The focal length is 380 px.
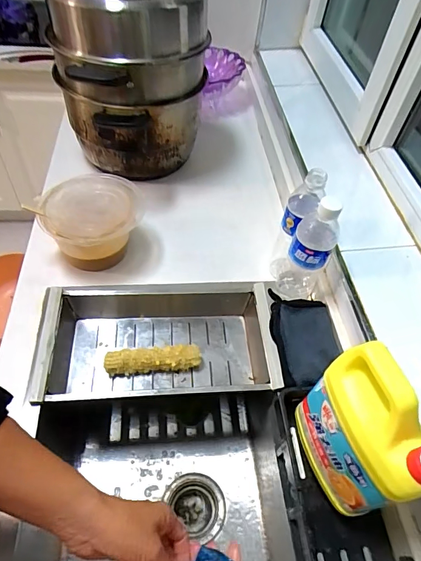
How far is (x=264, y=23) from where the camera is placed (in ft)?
5.355

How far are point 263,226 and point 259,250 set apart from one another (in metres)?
0.059

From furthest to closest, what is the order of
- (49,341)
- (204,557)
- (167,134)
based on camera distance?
1. (167,134)
2. (49,341)
3. (204,557)

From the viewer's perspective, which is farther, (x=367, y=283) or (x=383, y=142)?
(x=383, y=142)

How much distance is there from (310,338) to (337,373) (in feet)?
0.594

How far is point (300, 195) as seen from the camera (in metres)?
0.619

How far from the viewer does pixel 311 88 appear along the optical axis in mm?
1039

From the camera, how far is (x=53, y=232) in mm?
627

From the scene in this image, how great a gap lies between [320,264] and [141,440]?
48.4 centimetres

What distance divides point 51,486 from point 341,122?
2.917ft

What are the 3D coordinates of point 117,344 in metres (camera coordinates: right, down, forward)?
(-0.170, 0.117, 0.698)

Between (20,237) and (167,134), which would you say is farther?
(20,237)

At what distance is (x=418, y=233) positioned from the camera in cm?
67.3

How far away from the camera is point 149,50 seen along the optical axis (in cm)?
62.9

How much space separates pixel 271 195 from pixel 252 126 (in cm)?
35.1

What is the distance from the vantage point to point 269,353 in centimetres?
62.3

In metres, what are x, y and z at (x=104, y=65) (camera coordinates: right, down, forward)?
(-0.183, -0.373, 0.664)

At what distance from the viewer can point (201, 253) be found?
31.17 inches

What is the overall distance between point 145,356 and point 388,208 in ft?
1.829

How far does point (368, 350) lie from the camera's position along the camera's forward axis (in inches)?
15.41

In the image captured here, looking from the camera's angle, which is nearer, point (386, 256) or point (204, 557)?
point (204, 557)

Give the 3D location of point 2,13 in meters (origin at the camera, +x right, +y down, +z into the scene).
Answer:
(-0.716, -0.923, 1.328)

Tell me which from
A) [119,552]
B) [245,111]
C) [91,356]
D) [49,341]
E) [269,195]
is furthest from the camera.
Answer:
[245,111]
